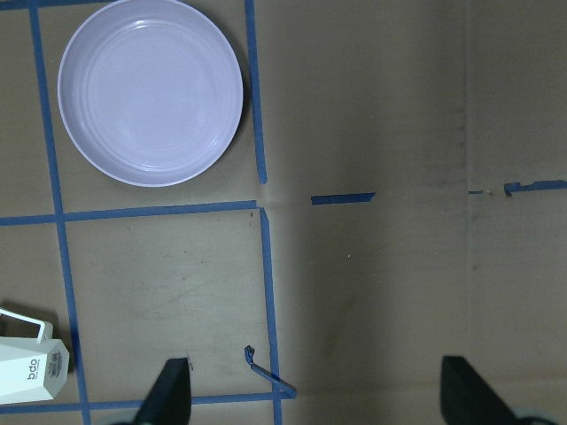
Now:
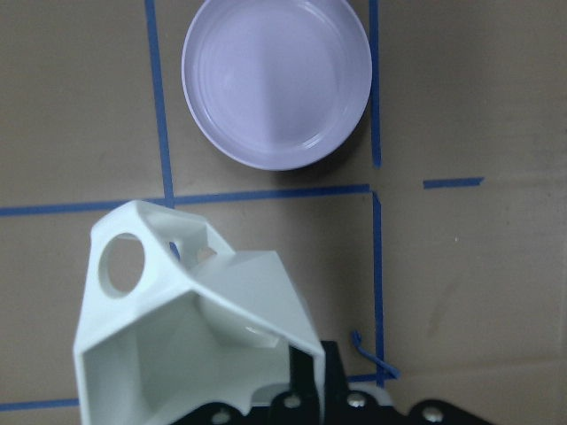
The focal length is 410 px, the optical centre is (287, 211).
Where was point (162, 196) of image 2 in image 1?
[53, 212]
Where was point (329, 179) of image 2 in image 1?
[214, 195]
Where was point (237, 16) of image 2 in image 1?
[115, 40]
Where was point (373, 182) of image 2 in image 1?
[260, 198]
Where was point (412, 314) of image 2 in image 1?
[307, 332]
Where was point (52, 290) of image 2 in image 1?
out of view
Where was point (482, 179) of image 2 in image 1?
[373, 194]
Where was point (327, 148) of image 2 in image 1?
[206, 165]
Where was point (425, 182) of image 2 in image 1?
[313, 198]
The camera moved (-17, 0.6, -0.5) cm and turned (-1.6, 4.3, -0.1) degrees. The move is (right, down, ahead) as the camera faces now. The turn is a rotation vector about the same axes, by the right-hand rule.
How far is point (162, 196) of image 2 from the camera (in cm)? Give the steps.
Same point in image 1: (53, 212)
Lens distortion: small
Corrected for the turn = (53, 212) rotated by (1.6, -4.3, 0.1) degrees = (10, 200)
Shift in x = 10 - 162 = -152 px
Pixels from centre = 10 - 287 = -277 px
Depth = (focal length · move right - pixels from centre · move ahead) / shift = (410 · (-17) - (-277) · (-0.5)) / (-152) = (-6970 - 138.5) / (-152) = -7108.5 / (-152) = 46.8 cm
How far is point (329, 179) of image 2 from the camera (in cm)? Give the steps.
Same point in image 1: (214, 195)
Lens distortion: small
Corrected for the turn = (214, 195) rotated by (1.6, -4.3, 0.1) degrees = (182, 183)
Shift in x = 182 - 329 = -147 px
Pixels from centre = 182 - 287 = -105 px
Depth = (focal length · move right - pixels from centre · move ahead) / shift = (410 · (-17) - (-105) · (-0.5)) / (-147) = (-6970 - 52.5) / (-147) = -7022.5 / (-147) = 47.8 cm
